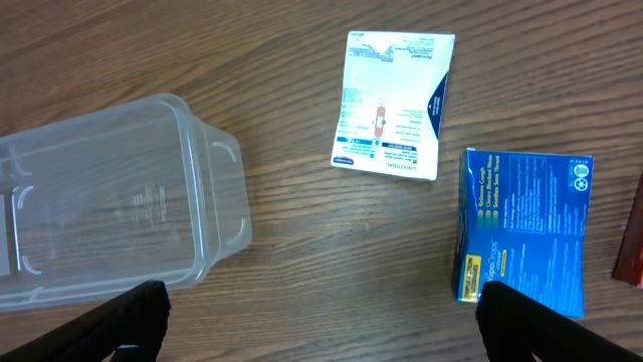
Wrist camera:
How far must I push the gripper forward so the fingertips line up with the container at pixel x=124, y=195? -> 23.4 centimeters
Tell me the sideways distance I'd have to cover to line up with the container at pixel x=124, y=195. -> left by 20.9 centimeters
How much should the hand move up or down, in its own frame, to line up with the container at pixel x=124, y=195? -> down by 8.8 centimeters
